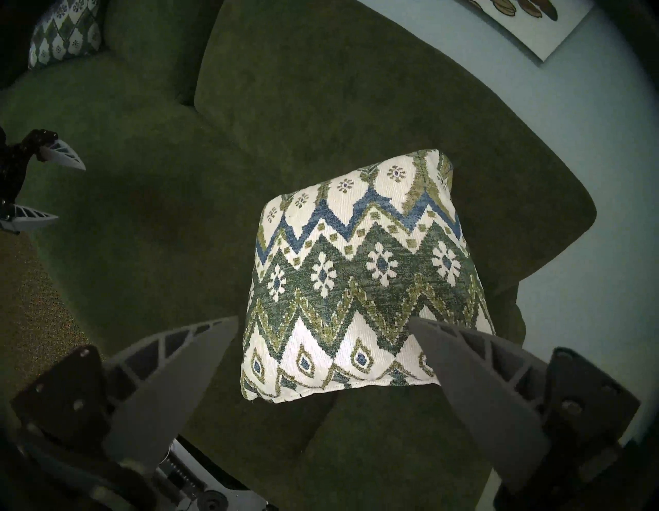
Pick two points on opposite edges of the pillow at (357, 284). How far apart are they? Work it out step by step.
Real size ≈ 35.1 cm
Opposite edges: (246, 313), (469, 256)
Size in the image = √((469 - 246)² + (313 - 256)²) = 230 px
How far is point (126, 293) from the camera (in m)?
0.447
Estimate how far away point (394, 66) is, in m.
0.433
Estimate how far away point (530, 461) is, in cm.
4.6
